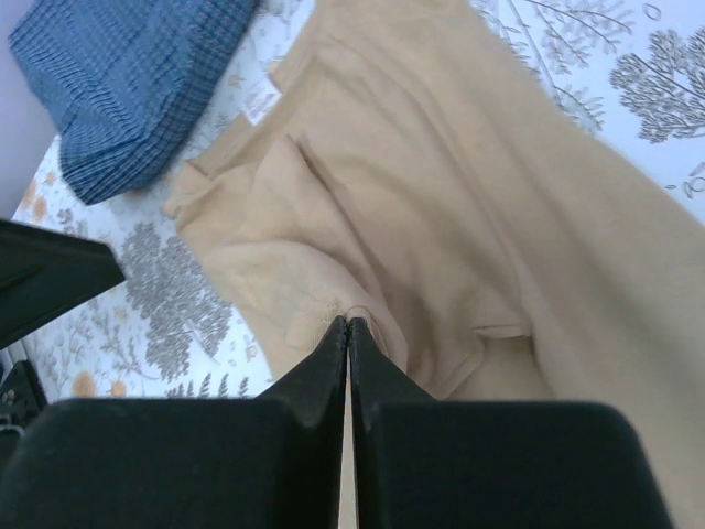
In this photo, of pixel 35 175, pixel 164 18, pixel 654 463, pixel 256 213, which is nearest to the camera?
pixel 654 463

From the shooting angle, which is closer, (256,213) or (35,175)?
(256,213)

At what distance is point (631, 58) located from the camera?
20.2 cm

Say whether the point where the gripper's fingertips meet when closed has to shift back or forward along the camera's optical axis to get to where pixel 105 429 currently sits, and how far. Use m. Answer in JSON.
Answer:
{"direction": "back", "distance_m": 0.117}

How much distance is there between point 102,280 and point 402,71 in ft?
0.654

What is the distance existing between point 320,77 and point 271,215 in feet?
0.331

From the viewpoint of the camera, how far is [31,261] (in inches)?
7.49

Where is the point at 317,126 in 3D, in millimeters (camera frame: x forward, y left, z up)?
(287, 23, 95)

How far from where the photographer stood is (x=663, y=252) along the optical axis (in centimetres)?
18.8

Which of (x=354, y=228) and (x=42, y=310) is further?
(x=354, y=228)

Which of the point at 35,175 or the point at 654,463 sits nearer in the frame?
the point at 654,463

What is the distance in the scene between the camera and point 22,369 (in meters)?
0.451

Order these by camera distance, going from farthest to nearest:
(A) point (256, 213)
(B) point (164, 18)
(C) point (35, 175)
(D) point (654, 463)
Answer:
(C) point (35, 175) → (B) point (164, 18) → (A) point (256, 213) → (D) point (654, 463)

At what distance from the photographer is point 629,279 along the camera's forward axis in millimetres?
195

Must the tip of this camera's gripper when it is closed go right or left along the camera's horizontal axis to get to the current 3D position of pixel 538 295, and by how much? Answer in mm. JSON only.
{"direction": "right", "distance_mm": 87}

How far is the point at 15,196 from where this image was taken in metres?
0.541

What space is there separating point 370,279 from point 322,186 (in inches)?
2.68

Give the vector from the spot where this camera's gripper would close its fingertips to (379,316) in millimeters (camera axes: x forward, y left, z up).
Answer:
(5, -11, 2)

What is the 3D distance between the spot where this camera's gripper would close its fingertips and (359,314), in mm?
5

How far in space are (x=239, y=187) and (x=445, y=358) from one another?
175 millimetres

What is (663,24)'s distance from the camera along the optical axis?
19.7 cm

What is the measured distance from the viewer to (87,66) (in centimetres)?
39.6

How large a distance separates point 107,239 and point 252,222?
21.0 cm

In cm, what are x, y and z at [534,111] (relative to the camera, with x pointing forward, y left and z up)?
(21.6, -9.2, 7.9)

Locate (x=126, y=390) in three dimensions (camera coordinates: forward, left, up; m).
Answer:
(0.372, 0.196, -0.105)

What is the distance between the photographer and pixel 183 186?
32.4 cm

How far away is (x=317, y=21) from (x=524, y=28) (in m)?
0.142
